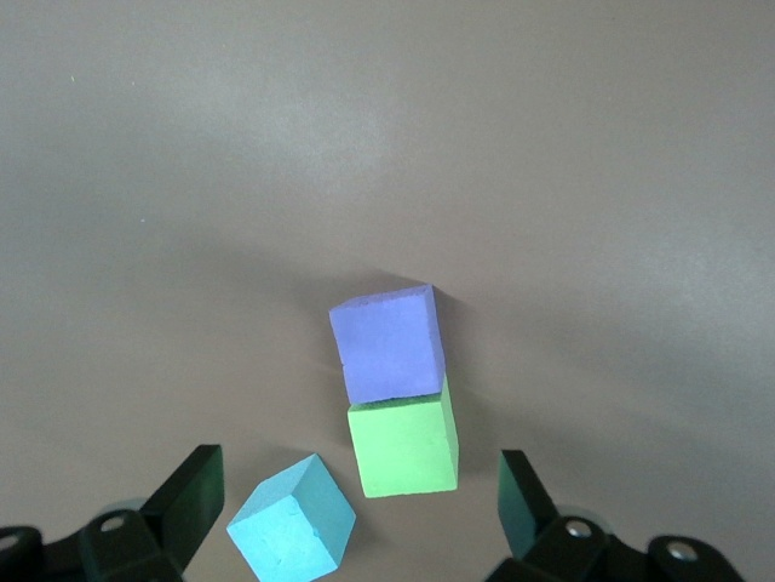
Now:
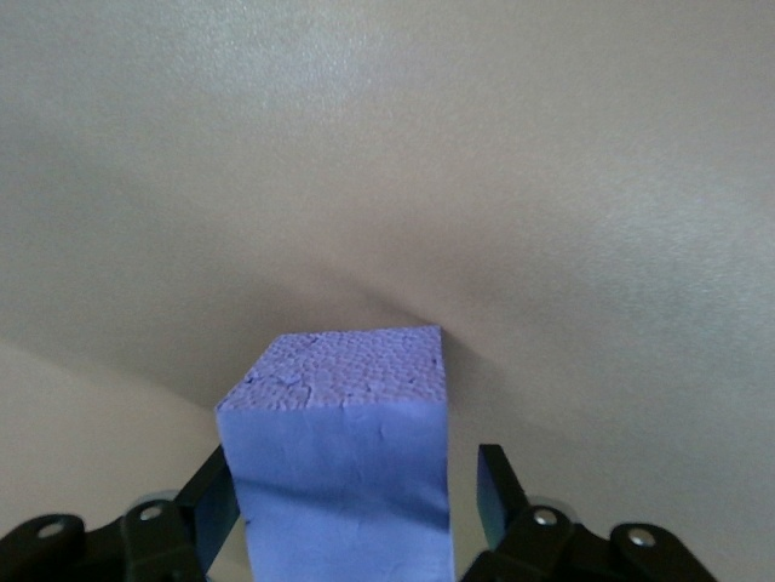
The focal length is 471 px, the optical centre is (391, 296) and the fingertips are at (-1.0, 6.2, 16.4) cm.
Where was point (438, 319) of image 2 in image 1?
[430, 283]
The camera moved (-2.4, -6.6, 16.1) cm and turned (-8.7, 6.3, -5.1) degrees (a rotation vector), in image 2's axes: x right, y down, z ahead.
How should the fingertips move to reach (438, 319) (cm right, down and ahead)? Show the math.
Match in image 1: (430, 283)
Lens distortion: small
Without the rotation = (430, 283) rotated by (8.7, -6.3, 5.1) degrees = (383, 212)
Disparity in y = 212 - 319 = -107 px
Pixels from centre = 212 - 296 = -84 px
Depth = (focal length * move down - pixels from centre * move ahead) / disparity = (471 * (-6.6) - (-84) * 16.1) / (-107) = (-3108.6 - (-1352.4)) / (-107) = -1756.2 / (-107) = 16.4 cm
Right of the camera = (x - centre x) * depth / focal length = (438 - 391) * 16.4 / 471 = 1.6 cm
Down from the camera = (y - centre y) * depth / focal length = (319 - 296) * 16.4 / 471 = 0.8 cm
Offset = (right, down, depth) - fingertips = (1.6, 0.8, 16.4) - (-1.0, 6.2, 16.4) = (2.6, -5.4, 0.0) cm
Is that point where the fingertips would close? no
